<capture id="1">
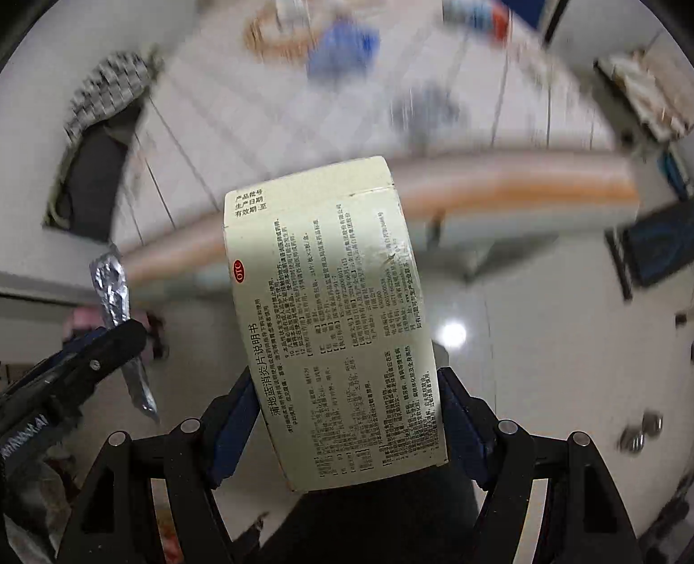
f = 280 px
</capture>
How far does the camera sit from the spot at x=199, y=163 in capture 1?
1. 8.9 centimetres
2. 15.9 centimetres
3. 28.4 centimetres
3
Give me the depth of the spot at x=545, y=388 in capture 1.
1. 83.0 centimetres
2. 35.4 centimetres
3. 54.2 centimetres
1
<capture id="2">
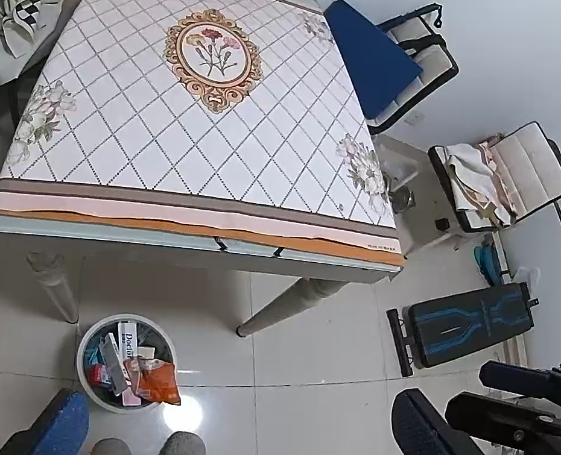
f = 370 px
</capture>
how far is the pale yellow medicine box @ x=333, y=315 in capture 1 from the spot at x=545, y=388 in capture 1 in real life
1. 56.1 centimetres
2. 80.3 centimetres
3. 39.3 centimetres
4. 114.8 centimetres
4
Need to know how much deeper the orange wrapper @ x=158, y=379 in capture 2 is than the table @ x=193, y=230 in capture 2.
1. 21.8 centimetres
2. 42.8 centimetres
1
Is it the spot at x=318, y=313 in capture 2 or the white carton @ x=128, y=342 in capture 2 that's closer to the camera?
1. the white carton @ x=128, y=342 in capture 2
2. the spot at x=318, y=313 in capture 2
1
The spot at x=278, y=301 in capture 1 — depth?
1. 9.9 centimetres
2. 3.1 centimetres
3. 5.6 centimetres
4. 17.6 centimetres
1
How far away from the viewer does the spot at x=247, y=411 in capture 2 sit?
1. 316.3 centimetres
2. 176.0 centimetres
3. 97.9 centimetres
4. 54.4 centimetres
3
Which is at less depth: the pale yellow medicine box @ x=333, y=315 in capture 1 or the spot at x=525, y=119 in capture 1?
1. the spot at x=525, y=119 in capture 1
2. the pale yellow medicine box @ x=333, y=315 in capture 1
2
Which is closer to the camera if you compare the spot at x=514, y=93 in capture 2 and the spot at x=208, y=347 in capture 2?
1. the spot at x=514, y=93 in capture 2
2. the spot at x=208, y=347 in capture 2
2
